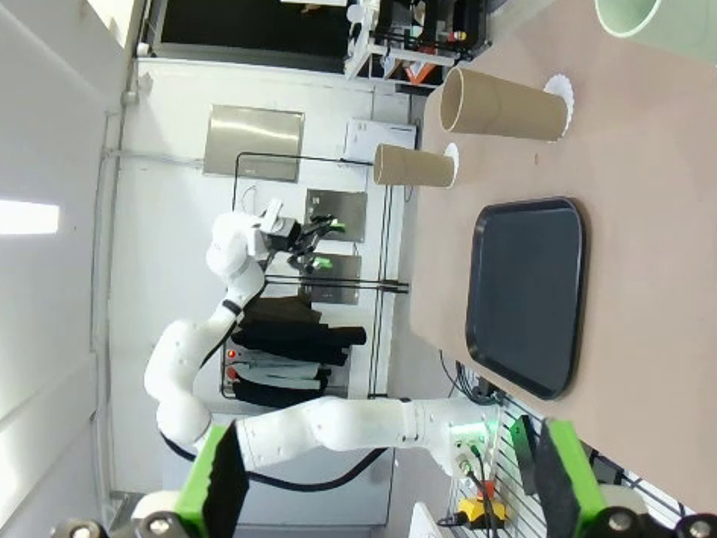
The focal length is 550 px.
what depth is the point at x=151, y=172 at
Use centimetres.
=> approximately 451.5 centimetres
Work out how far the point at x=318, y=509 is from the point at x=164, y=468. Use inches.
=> approximately 56.0 inches
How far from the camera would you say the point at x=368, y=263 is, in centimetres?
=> approximately 477.6 centimetres
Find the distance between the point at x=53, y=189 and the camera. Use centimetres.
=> approximately 324.5 centimetres
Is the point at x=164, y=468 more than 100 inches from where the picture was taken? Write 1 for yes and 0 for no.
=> 1
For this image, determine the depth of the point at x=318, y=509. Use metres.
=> approximately 4.564 metres
